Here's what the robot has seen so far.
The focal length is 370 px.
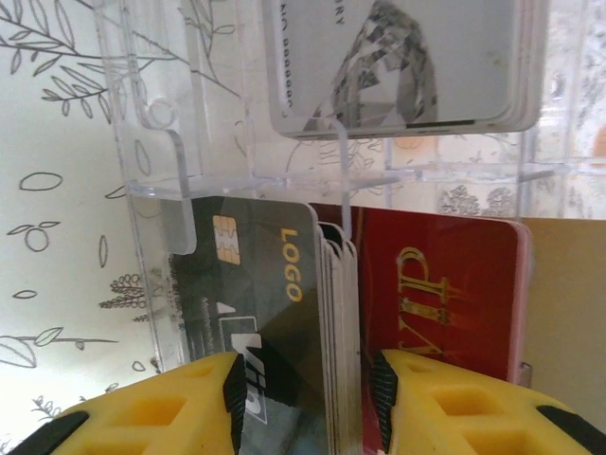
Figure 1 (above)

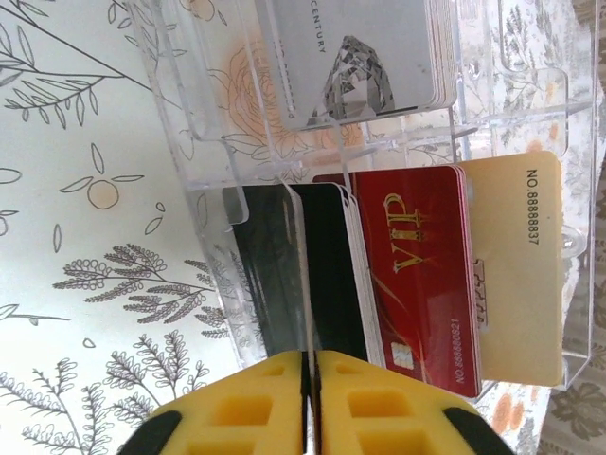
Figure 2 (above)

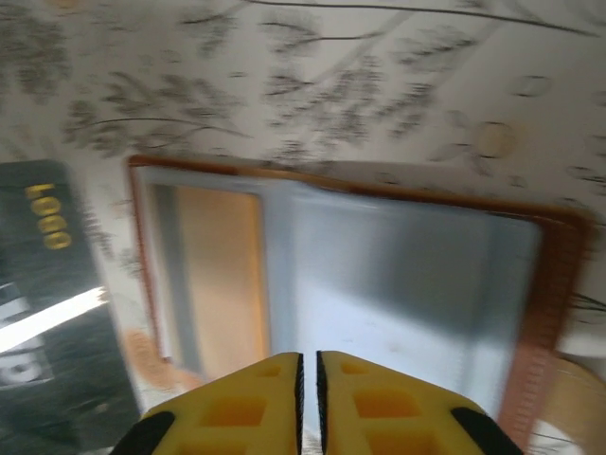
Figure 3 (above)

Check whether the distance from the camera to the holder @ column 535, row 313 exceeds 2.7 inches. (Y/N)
Y
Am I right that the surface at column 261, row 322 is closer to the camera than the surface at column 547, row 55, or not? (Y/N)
N
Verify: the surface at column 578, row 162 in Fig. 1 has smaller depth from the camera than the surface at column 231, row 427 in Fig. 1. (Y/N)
N
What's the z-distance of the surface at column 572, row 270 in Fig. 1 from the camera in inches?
3.0 inches from the camera.
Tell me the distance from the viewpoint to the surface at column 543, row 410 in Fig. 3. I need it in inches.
Depth: 4.1 inches.
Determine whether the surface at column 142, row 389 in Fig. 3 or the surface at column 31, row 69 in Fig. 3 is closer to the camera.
The surface at column 31, row 69 in Fig. 3, it seems.
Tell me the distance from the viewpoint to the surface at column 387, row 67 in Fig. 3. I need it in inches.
It's roughly 3.8 inches from the lens.
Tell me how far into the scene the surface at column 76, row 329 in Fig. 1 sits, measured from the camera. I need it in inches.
3.8 inches.
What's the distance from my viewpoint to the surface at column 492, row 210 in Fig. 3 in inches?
Somewhere near 3.7 inches.
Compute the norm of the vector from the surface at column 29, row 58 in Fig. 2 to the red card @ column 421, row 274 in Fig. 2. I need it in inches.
About 5.3 inches apart.
